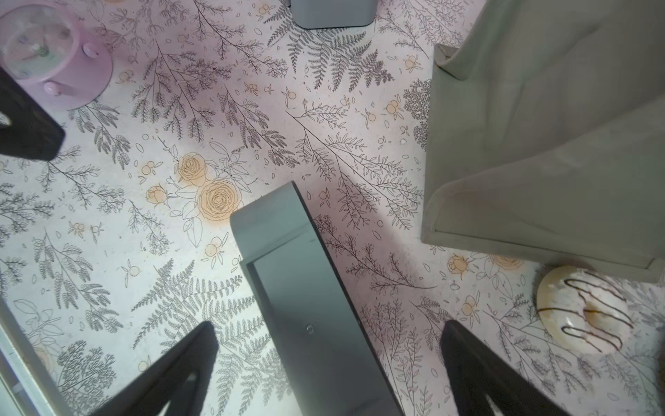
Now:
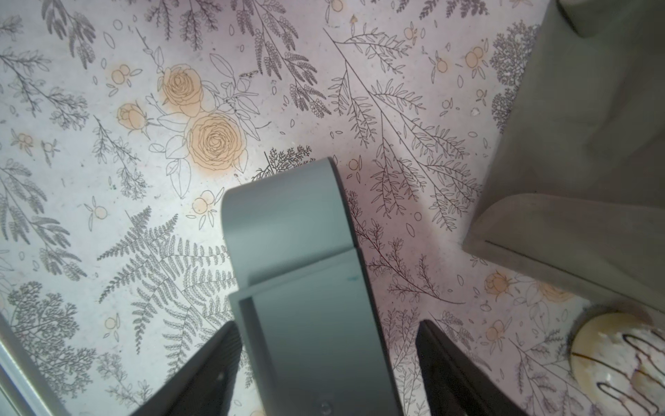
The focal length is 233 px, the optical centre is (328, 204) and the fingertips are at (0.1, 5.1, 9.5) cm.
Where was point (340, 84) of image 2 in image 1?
[303, 142]
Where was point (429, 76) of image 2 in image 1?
[364, 125]
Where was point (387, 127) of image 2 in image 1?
[342, 164]
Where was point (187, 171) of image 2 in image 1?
[199, 226]
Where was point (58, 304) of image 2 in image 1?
[99, 357]
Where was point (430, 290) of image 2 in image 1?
[404, 281]
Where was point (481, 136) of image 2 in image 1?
[412, 156]
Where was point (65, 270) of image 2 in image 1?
[106, 325]
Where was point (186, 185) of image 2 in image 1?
[199, 236]
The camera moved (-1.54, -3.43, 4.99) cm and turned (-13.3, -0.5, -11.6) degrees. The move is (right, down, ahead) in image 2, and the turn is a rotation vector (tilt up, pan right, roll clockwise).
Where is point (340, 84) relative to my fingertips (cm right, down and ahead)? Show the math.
Match in image 1: (303, 142)
Lens distortion: small, but non-square pixels can throw off triangulation
Estimated depth ≈ 17.2 cm
Right of the camera ≈ 0.9 cm
Down from the camera ≈ -8.2 cm
From the fingertips = (right, down, depth) - fingertips = (0.9, -8.2, 17.2) - (0.1, 5.1, 9.5) = (0.8, -13.3, 7.7) cm
Would closing now pinch that exact spot? no
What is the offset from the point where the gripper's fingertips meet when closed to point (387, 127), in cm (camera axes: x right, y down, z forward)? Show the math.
Match in image 1: (342, 164)
Lens distortion: small
With the camera's turn undone = (342, 164) rotated by (13.3, 0.5, 11.6) degrees = (359, 109)
Shift in x = 359 - 387 = -28 px
Pixels from centre = 359 - 328 = 31 px
Depth = (focal length · move right - pixels from centre · move ahead) / shift = (233 · (-1.54) - 31 · 4.99) / (-28) = (-358.82 - 154.69) / (-28) = -513.51 / (-28) = 18.3 cm
Right of the camera ≈ 4.7 cm
Down from the camera ≈ -5.6 cm
From the fingertips = (right, down, depth) - fingertips = (4.7, -5.6, 18.3) - (0.1, 5.1, 9.5) = (4.6, -10.7, 8.8) cm
Would closing now pinch that exact spot? no
